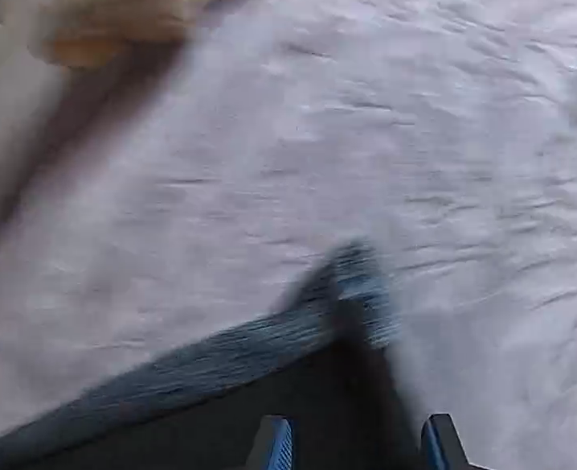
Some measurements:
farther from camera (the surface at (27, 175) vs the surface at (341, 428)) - the surface at (27, 175)
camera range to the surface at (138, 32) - 35.2 cm
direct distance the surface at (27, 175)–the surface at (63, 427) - 27.9 cm
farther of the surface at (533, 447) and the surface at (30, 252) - the surface at (30, 252)
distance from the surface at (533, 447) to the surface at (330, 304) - 10.3 cm
